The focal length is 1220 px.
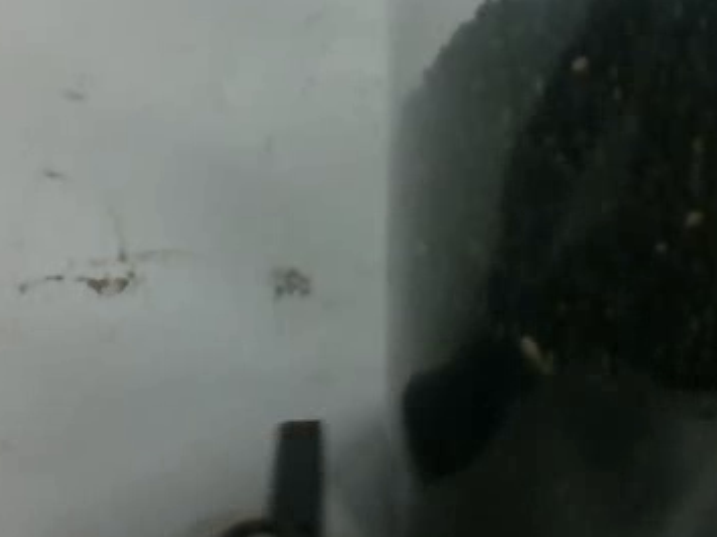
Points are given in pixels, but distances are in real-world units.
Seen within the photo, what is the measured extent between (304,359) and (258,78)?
0.075m

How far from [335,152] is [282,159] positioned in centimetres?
1.1

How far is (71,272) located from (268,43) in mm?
74

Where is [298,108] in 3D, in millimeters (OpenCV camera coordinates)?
(-13, -35, 266)

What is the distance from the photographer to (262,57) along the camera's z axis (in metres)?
0.276

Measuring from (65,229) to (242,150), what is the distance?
4.0 cm

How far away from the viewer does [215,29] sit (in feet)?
0.923

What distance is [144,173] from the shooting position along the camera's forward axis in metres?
0.255

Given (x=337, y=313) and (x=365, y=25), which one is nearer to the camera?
(x=337, y=313)

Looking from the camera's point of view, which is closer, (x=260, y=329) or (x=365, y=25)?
(x=260, y=329)

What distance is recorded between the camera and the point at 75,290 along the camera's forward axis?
0.238 metres

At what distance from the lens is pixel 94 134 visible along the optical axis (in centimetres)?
26.2

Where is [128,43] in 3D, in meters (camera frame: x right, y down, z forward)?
(-0.052, -0.051, 0.279)

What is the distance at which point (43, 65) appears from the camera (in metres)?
0.275

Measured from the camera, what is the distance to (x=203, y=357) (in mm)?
228

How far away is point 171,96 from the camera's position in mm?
269

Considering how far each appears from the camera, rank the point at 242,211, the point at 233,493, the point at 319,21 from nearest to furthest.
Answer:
the point at 233,493
the point at 242,211
the point at 319,21

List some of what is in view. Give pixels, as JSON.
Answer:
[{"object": "jar", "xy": [683, 165]}]
